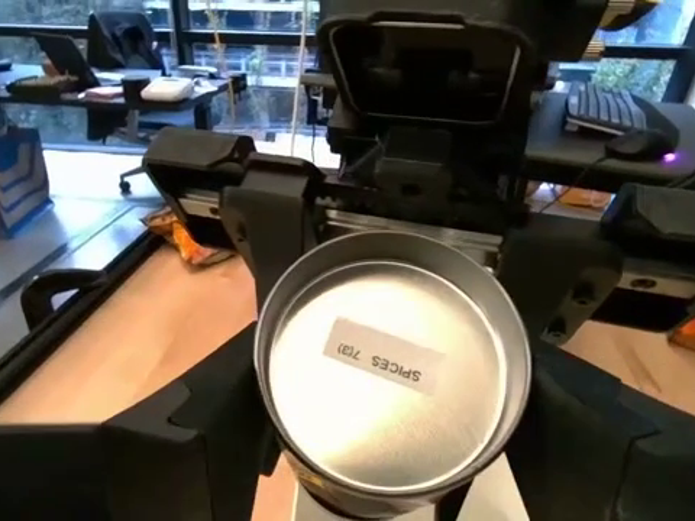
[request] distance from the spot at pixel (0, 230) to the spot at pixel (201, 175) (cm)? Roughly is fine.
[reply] 273 centimeters
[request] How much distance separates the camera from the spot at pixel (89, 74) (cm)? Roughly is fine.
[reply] 184 centimeters
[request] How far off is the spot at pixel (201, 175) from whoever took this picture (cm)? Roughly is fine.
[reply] 15 centimeters
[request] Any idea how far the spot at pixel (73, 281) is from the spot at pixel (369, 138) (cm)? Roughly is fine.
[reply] 43 centimeters
